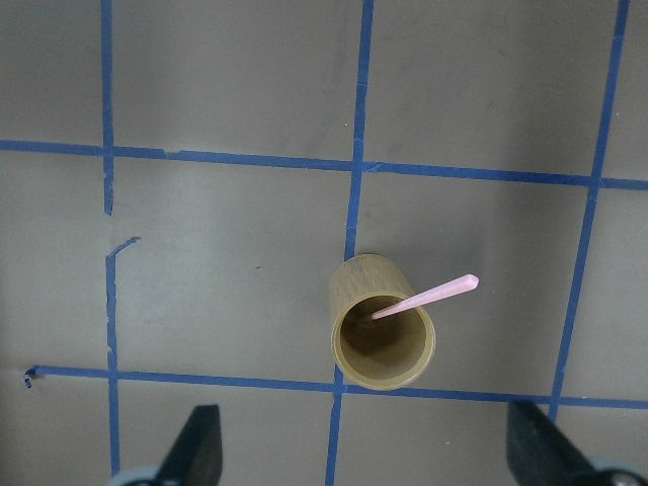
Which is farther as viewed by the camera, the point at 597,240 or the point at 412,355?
the point at 597,240

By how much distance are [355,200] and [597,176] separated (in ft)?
0.792

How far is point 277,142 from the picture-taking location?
0.461 m

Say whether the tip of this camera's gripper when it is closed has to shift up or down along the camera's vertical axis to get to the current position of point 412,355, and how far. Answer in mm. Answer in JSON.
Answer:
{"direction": "down", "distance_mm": 36}

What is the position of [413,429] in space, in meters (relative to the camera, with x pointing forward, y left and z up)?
(0.523, -0.097, -0.208)

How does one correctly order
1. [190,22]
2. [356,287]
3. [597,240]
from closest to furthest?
[356,287], [190,22], [597,240]

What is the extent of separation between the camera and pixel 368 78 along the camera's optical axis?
0.449 meters

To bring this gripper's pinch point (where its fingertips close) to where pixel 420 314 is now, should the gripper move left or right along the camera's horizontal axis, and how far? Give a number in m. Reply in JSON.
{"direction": "right", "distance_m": 0.062}

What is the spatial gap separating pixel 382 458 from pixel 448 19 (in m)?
0.463

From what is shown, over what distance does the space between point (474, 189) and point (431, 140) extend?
0.066 m

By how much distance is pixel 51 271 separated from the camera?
48.8cm

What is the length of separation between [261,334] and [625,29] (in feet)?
1.521

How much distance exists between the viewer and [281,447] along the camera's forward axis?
528mm

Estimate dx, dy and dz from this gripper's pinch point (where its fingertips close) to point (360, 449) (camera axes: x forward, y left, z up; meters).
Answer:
(0.368, -0.027, -0.174)

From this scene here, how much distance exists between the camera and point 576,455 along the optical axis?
0.113 meters

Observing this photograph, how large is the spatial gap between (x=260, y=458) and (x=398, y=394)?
17.2 centimetres

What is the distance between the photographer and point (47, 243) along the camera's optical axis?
1.581 ft

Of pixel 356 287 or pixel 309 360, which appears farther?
pixel 309 360

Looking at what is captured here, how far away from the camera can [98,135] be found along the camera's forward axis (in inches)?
18.10

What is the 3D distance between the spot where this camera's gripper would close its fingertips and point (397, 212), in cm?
33.2

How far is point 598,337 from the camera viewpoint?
0.502 m

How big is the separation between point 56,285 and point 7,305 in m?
0.060

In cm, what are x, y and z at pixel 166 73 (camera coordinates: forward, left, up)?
(44.8, 15.2, 16.2)

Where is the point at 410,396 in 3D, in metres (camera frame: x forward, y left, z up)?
(0.515, -0.092, -0.168)

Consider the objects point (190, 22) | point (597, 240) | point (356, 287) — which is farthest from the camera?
point (597, 240)

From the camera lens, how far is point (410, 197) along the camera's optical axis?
0.472m
